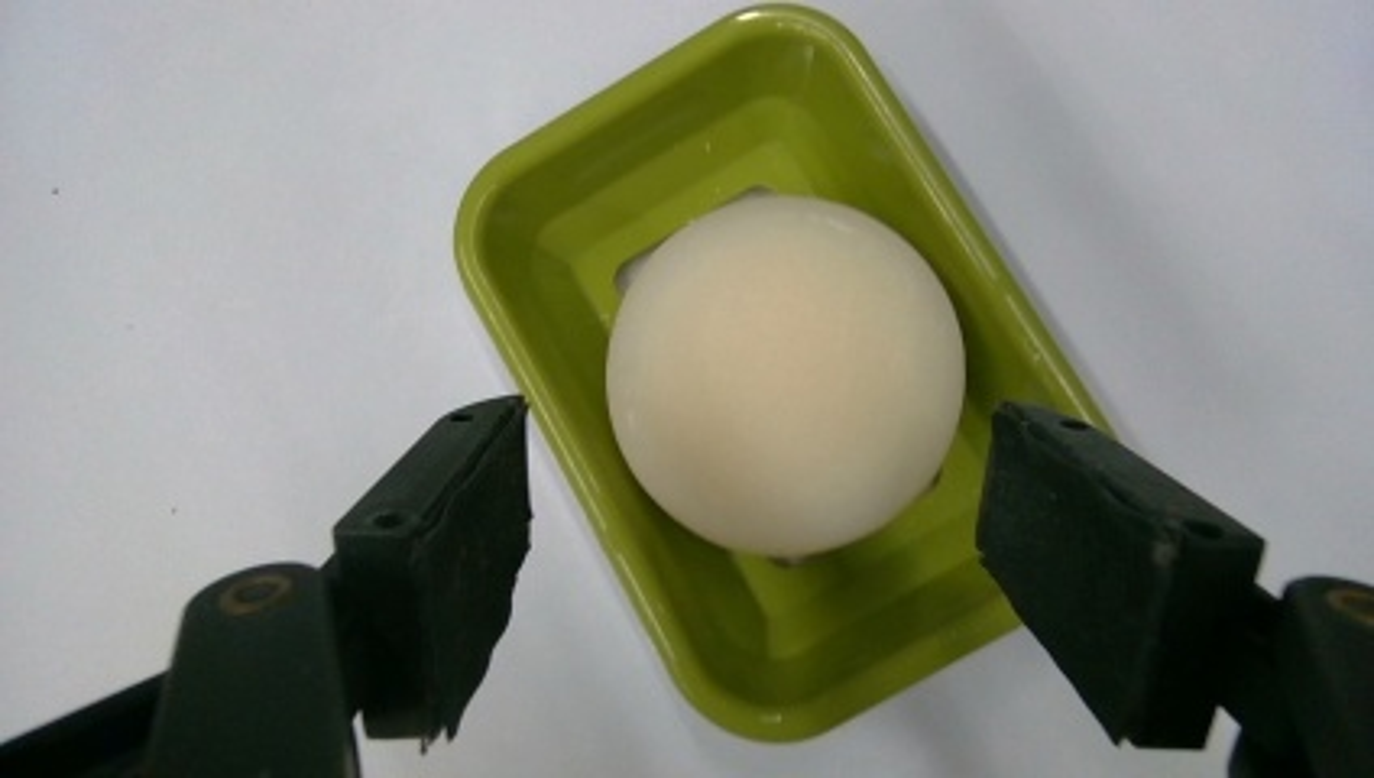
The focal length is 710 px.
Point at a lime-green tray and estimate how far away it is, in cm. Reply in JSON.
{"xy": [759, 108], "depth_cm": 15.6}
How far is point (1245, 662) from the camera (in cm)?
6.3
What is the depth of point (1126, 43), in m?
0.16
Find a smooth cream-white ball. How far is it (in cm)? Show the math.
Pixel: (785, 364)
Opposite edges: (755, 553), (814, 198)
Span in the image = sqrt((814 - 755)^2 + (553 - 198)^2) = 360 px
Physical span ≈ 6.4 cm
Depth = focal length * physical span / span in the image = 710 * 6.4 / 360 = 12.6 cm
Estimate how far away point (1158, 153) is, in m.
0.16
